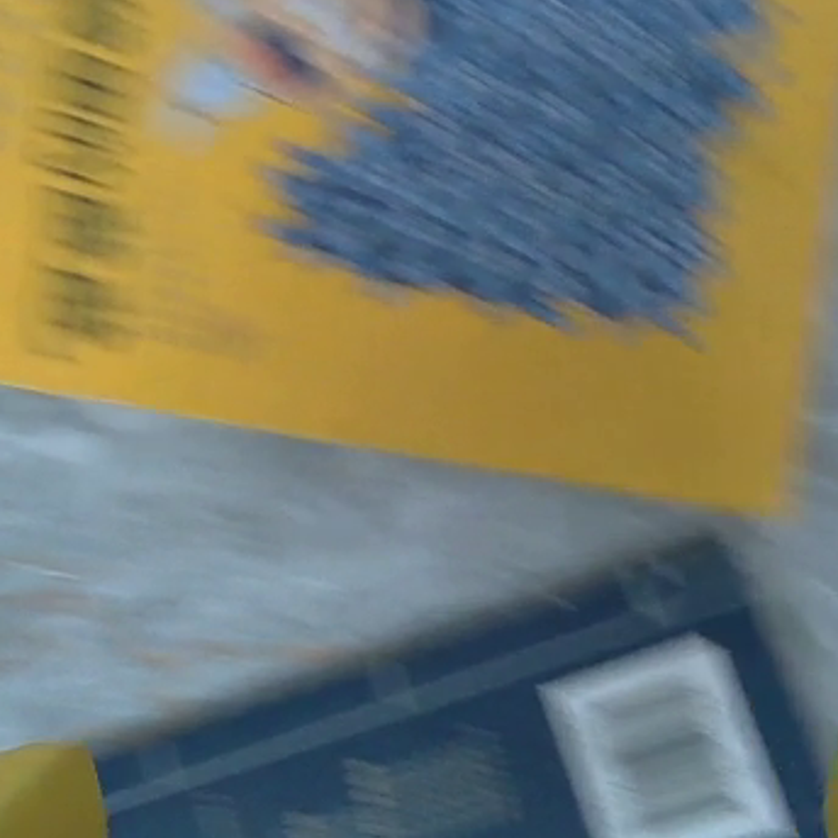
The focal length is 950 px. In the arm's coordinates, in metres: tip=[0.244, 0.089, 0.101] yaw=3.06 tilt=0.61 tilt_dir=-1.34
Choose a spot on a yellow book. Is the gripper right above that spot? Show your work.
Yellow book: pixel (400, 127)
Where the gripper would land: (554, 675)
Error right in the image ≈ -0.025 m
Error up in the image ≈ 0.103 m
Image right, in the arm's axes = (cos(yaw), sin(yaw)) = (cos(3.06), sin(3.06)) = (-0.997, 0.082)
Image up, in the arm's axes = (-sin(yaw), cos(yaw)) = (-0.082, -0.997)
Move = error right × image right + error up × image up = -0.025 × (-0.997, 0.082) + 0.103 × (-0.082, -0.997) = (0.016, -0.105) m
New position = tip + move = (0.244, 0.089) + (0.016, -0.105) = (0.260, -0.016) m
Length of the move = √(0.016² + (-0.105)²) = 0.106 m
Lined up (within 0.02 m)? 0.106 ≥ 0.02, so no
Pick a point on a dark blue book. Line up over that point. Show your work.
Dark blue book: pixel (400, 809)
Where the gripper would land: (554, 675)
Error right in the image ≈ -0.028 m
Error up in the image ≈ -0.023 m
Image right, in the arm's axes = (cos(yaw), sin(yaw)) = (cos(3.06), sin(3.06)) = (-0.997, 0.082)
Image up, in the arm's axes = (-sin(yaw), cos(yaw)) = (-0.082, -0.997)
Move = error right × image right + error up × image up = -0.028 × (-0.997, 0.082) + (-0.023) × (-0.082, -0.997) = (0.030, 0.021) m
New position = tip + move = (0.244, 0.089) + (0.030, 0.021) = (0.274, 0.110) m
Length of the move = √(0.030² + 0.021²) = 0.037 m
Lined up before moving (within 0.02 m)? 0.037 ≥ 0.02, so no
